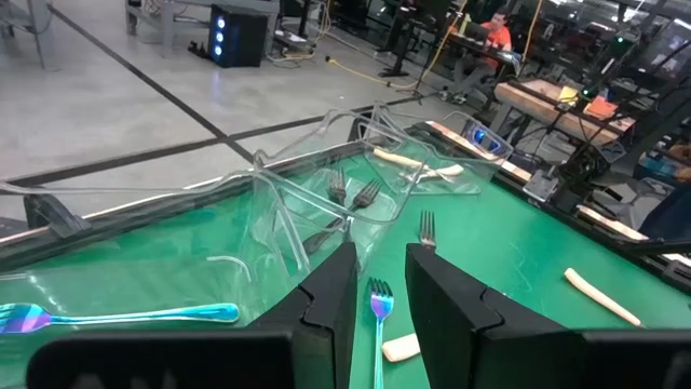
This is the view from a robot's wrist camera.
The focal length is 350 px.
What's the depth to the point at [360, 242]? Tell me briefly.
Estimated at 0.46 m.
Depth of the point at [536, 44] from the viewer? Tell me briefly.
Around 3.95 m.
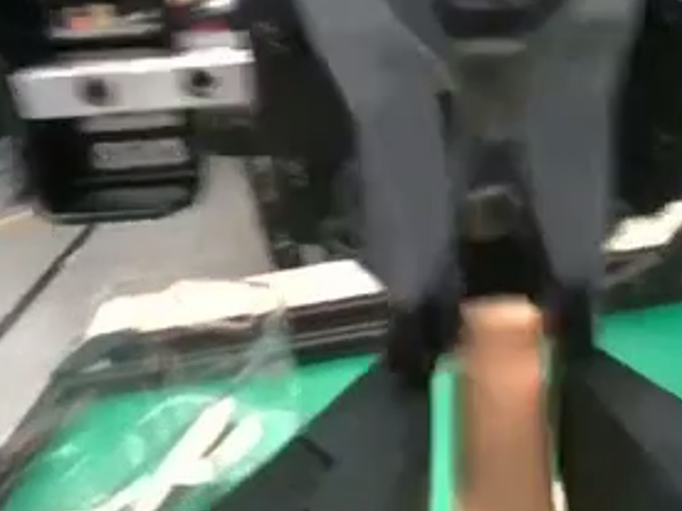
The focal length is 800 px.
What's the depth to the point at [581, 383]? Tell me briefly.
Estimated at 0.09 m.
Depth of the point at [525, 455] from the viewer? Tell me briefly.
Around 0.10 m.
